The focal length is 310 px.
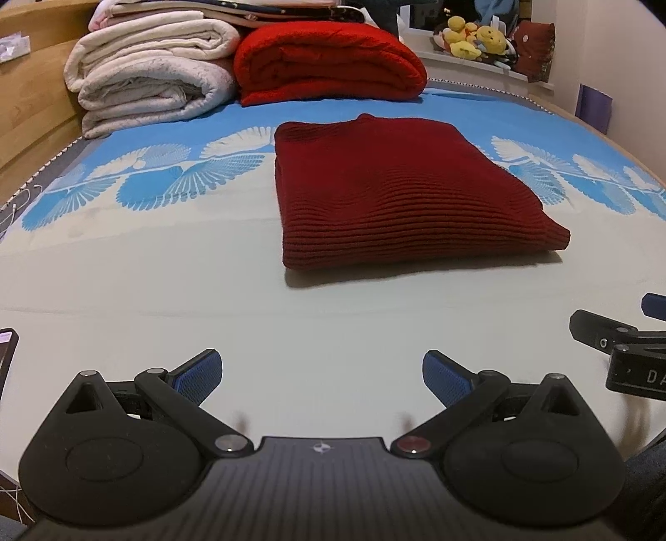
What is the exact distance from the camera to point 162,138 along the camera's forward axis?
655 mm

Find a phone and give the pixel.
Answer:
[6,358]

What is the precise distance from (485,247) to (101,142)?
1033 millimetres

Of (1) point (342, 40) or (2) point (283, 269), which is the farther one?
(1) point (342, 40)

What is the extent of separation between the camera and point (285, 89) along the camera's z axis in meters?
0.789

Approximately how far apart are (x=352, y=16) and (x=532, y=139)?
2.196 ft

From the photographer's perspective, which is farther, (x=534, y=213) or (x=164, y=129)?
(x=164, y=129)

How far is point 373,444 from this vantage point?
0.061m

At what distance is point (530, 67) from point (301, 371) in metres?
1.838

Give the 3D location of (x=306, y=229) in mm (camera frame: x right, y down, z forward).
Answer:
(-15, -43, 275)

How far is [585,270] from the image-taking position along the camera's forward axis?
298mm

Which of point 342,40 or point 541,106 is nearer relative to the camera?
point 342,40

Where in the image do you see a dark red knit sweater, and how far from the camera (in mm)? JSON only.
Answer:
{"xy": [400, 195], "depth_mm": 279}

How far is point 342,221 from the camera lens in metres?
0.278

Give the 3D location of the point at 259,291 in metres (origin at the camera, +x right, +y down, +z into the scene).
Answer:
(-0.061, 0.013, 0.286)

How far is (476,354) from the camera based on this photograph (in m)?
0.232

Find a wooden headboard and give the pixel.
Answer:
(29, 95)

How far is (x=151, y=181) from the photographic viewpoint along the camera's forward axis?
0.471 m

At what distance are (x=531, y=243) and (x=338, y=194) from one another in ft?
0.731

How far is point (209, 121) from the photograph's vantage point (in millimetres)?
718
